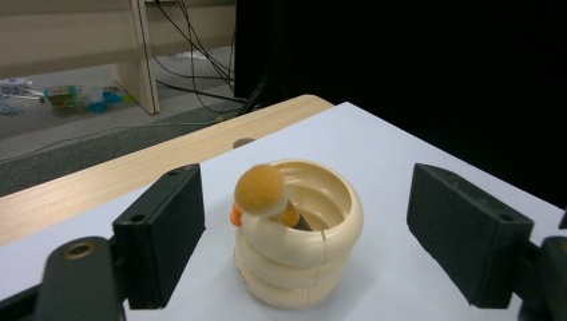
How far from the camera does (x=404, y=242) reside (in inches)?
13.09

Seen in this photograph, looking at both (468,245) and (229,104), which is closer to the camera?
(468,245)

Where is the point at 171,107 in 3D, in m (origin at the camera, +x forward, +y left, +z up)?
(1.806, 0.697, 0.332)

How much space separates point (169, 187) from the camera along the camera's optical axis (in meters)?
0.081

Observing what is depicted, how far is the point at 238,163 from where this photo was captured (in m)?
0.405

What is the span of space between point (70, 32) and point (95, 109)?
0.544 meters

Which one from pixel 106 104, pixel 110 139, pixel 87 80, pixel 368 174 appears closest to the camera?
pixel 368 174

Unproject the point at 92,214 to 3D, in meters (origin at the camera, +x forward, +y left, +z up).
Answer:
(0.306, 0.203, -0.057)

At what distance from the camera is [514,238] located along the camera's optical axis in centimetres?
6.6

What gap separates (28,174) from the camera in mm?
1239

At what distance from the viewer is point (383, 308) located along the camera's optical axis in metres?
0.268

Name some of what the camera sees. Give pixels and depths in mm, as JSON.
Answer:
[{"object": "cup", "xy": [297, 254], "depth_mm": 202}]

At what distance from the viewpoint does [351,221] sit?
0.216 m

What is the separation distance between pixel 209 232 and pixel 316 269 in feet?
0.454

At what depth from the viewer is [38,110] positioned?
1.613 m

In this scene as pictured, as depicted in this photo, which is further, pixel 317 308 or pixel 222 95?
pixel 222 95

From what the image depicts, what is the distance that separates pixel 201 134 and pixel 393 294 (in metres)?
0.366

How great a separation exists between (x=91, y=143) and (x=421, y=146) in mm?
1529
